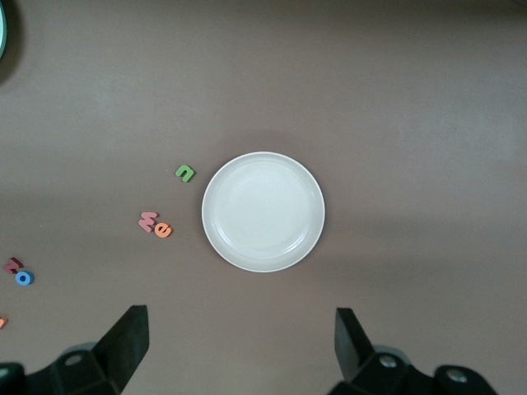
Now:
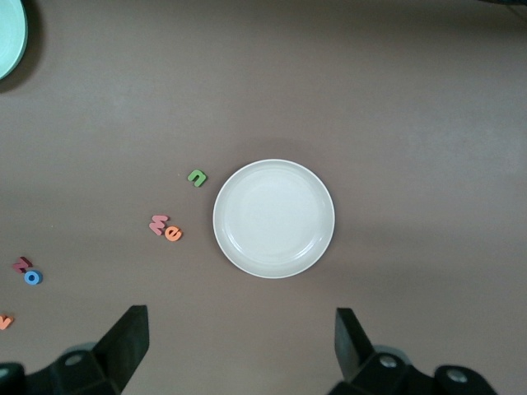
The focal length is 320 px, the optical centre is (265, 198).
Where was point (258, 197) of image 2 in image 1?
[247, 191]
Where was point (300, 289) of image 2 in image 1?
[293, 282]
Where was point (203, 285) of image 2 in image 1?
[195, 281]
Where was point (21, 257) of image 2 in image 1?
[12, 258]
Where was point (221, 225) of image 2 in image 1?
[211, 220]
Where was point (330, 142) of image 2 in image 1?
[318, 133]
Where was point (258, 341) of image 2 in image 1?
[253, 335]
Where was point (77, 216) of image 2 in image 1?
[66, 215]
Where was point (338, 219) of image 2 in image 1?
[328, 210]
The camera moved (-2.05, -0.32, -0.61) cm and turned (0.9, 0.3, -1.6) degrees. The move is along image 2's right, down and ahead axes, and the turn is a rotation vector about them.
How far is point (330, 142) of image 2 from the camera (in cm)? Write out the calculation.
In image 1: (318, 133)
Lens distortion: small
Without the rotation = (318, 133) rotated by (-0.9, -0.3, 1.6) degrees = (318, 140)
Parallax in x = 318 - 330 = -12 px
Pixels from centre = 318 - 265 = 53 px
Depth = (focal length × move right - pixels from centre × move ahead) / parallax = (320 × (-2.05) - 53 × (-0.61)) / (-12) = (-656 - (-32.33)) / (-12) = -623.67 / (-12) = 52.0 cm
